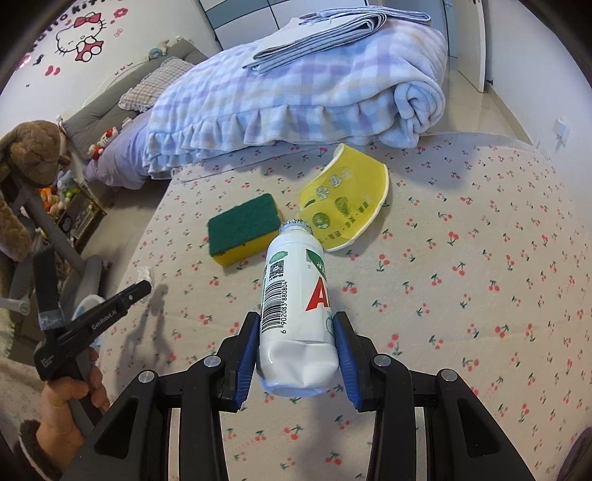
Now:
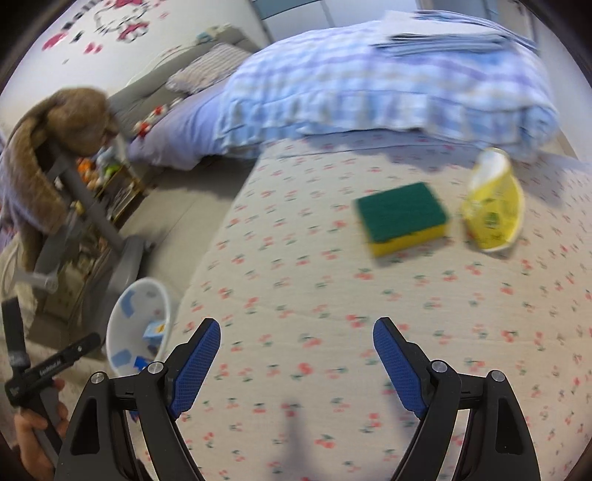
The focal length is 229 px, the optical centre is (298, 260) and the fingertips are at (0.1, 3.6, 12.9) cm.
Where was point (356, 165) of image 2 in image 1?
[233, 183]
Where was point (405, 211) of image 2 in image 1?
[241, 224]
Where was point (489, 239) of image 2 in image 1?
[327, 239]
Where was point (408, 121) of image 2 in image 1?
[266, 135]
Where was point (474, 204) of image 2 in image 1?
[299, 208]
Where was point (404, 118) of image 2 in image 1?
[264, 133]
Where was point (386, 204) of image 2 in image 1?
[229, 220]
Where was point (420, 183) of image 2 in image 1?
[265, 195]
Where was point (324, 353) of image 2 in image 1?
[184, 344]
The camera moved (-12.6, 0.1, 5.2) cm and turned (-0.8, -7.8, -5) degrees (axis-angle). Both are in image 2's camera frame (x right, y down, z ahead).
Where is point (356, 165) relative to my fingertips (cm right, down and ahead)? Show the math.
Match in image 1: (233, 183)
Lens distortion: too large to triangulate
Depth by eye ~ 29.5 cm
Right of the camera ~ 8.2 cm
Down from the camera ~ -13.5 cm
From the fingertips = (right, down, depth) - fingertips = (8.2, -13.5, 29.5) - (0.1, 3.6, 12.9) = (8.1, -17.1, 16.6) cm
Would the fingertips close on that exact spot? no
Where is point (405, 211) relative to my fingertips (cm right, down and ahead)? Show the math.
Match in image 1: (241, 224)
Lens distortion: too large to triangulate
Depth by eye ~ 19.8 cm
Right of the camera ~ 10.3 cm
Down from the camera ~ -4.7 cm
From the fingertips = (right, down, depth) - fingertips = (10.3, -4.7, 19.8) - (0.1, 3.6, 12.9) = (10.2, -8.3, 6.9) cm
Would the fingertips close on that exact spot? no
